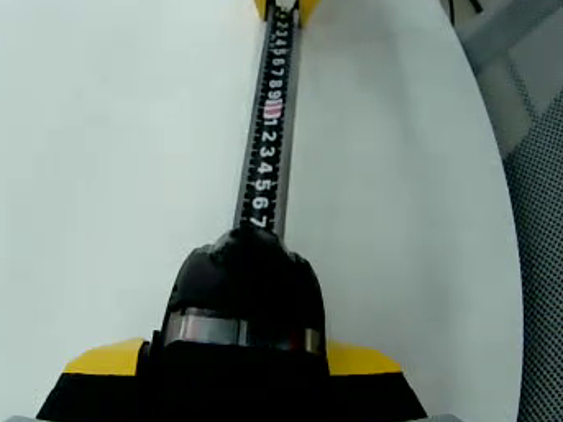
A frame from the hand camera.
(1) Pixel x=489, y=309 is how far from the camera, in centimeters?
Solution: 17.9 centimeters
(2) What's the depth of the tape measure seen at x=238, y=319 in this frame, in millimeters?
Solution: 78 millimeters
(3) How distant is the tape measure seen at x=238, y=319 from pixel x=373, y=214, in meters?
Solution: 0.131 meters
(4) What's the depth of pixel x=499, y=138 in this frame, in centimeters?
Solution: 25.8 centimeters
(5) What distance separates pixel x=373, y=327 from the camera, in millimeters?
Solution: 166 millimeters
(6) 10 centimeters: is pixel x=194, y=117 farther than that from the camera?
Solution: yep
